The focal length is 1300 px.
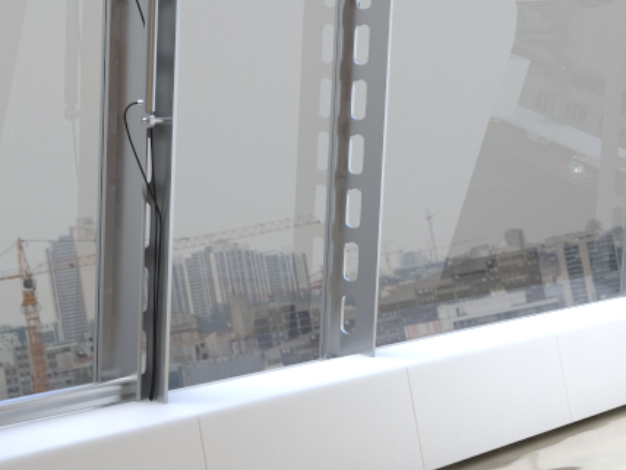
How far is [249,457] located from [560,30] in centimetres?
415

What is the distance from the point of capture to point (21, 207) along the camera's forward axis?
5.61 meters

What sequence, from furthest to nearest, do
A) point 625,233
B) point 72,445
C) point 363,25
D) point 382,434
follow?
point 625,233, point 363,25, point 382,434, point 72,445

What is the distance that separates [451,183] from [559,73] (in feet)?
4.55

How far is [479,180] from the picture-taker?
8.22m

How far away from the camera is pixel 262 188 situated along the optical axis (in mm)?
6729

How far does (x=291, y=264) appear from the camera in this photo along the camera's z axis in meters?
6.97

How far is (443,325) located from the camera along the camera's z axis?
812 cm

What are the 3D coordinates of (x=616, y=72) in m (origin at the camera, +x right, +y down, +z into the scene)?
(2.20, -1.18, 9.39)

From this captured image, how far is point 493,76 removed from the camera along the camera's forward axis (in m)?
8.21

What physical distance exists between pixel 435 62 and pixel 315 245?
1.44 metres

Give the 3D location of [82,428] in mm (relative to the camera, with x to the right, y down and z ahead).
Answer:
(-974, 817, 5496)

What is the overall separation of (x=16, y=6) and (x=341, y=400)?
98.7 inches

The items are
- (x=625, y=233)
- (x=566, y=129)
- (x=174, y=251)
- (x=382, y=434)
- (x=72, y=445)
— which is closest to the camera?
(x=72, y=445)

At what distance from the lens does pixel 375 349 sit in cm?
711

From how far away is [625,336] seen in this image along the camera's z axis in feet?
28.7

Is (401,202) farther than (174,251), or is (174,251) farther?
(401,202)

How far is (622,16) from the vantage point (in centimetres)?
934

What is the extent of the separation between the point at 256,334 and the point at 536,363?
6.49 ft

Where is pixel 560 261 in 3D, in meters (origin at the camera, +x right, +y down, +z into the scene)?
(1.74, 0.18, 9.11)

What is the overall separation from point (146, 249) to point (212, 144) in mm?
750

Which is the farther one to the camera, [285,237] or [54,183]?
[285,237]

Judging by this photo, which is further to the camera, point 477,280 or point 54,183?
point 477,280
